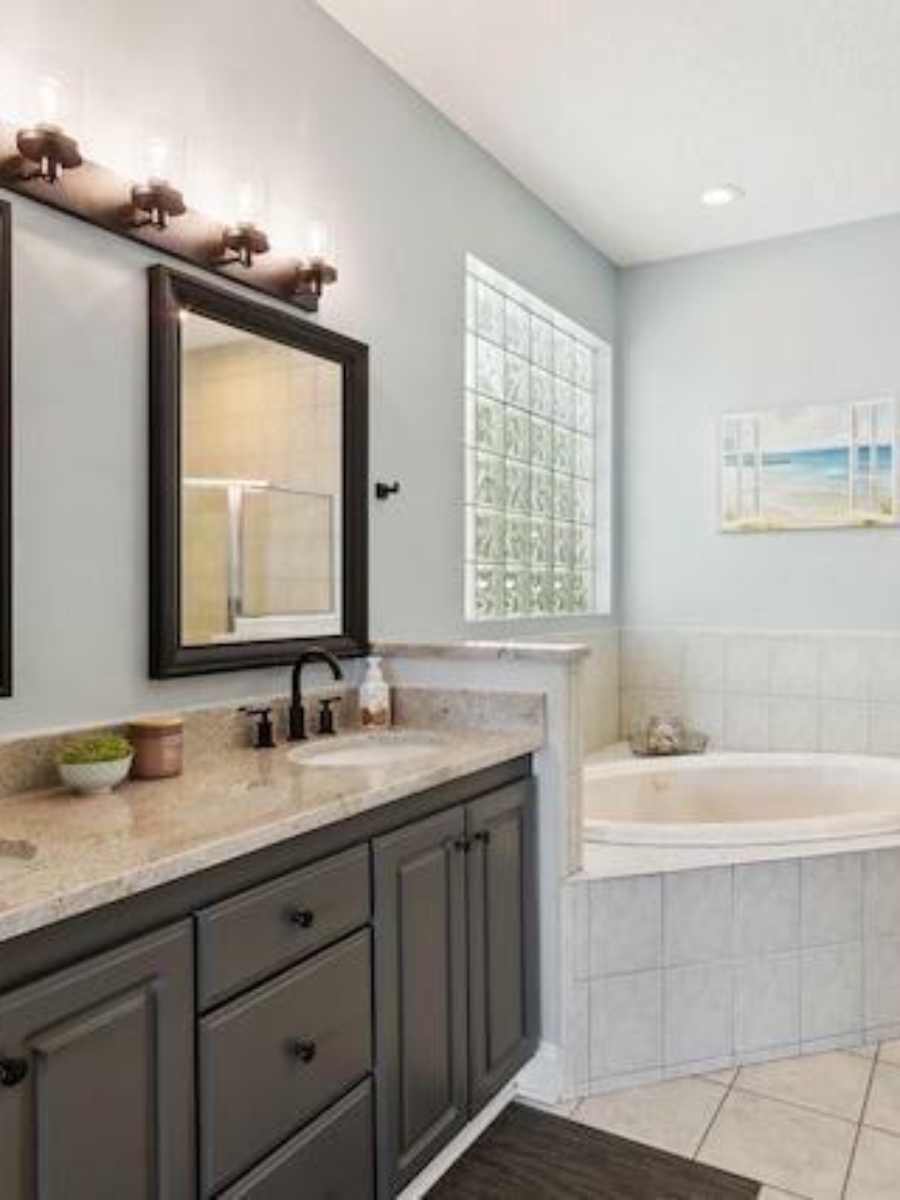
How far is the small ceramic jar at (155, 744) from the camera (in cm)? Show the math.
Opposite edges: (155, 716), (155, 780)
True span ~ 12.4 cm
Span in pixels = 780 - 716 = 64 px
Focal length ~ 860 px
Distance from the camera = focal length * true span / span in pixels = 860 * 12.4 / 64 = 166.6 cm
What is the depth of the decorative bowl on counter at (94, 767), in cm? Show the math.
Opposite edges: (55, 762), (132, 762)
True span ~ 13.7 cm
Span in pixels = 132 - 55 = 77 px
Distance from the camera = focal length * true span / span in pixels = 860 * 13.7 / 77 = 153.0 cm
